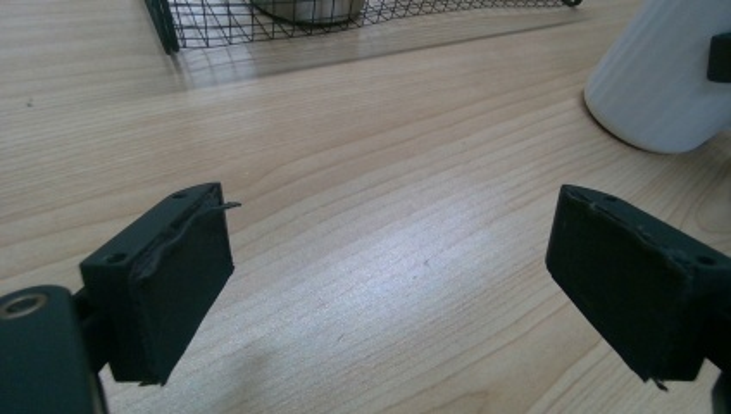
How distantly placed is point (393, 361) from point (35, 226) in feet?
0.488

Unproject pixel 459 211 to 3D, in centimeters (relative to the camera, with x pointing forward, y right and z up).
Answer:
(18.6, 4.7, -0.2)

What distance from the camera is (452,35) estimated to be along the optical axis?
11.29 inches

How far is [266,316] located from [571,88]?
262mm

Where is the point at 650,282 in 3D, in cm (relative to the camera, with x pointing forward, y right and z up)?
(6.8, 5.2, -1.4)

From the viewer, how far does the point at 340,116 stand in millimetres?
211

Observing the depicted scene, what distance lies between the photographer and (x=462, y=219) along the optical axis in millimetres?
183

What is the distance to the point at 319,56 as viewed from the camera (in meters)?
0.241

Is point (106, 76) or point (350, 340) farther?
point (106, 76)

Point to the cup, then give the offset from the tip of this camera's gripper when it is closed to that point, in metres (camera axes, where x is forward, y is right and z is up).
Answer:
(659,81), offset (0.100, 0.158, 0.074)

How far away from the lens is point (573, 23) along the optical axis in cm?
33.9

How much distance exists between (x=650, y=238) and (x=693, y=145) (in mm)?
233

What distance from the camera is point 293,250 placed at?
6.22 inches

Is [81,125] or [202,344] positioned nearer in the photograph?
[202,344]

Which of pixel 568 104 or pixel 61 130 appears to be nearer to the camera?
pixel 61 130

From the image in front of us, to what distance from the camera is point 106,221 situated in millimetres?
152

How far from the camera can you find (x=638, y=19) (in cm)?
21.6

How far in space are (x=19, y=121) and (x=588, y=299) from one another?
9.32 inches
